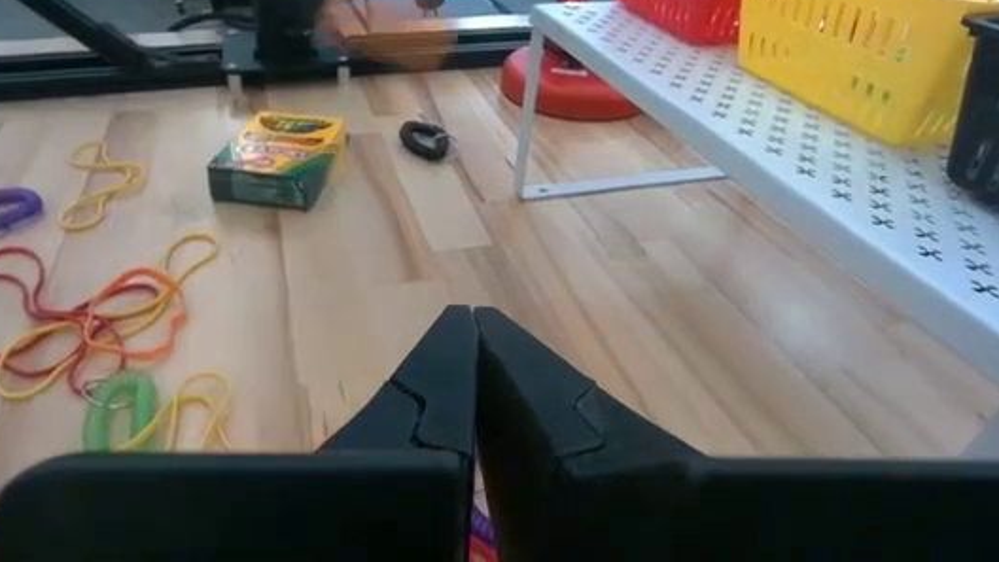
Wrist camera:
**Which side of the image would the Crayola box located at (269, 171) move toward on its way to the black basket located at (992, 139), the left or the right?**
right

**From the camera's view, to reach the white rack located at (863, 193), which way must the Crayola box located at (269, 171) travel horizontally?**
right

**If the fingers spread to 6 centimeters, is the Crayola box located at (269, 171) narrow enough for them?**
no

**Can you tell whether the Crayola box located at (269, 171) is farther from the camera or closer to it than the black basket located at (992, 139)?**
farther

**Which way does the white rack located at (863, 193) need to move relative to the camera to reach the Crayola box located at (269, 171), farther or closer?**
farther

